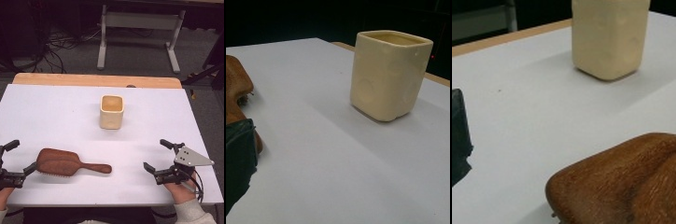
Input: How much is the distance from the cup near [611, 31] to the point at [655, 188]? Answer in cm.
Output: Around 22.3 cm
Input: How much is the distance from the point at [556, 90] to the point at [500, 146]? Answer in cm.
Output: Around 12.0 cm
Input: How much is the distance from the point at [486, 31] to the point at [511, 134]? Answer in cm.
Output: Around 169.5 cm
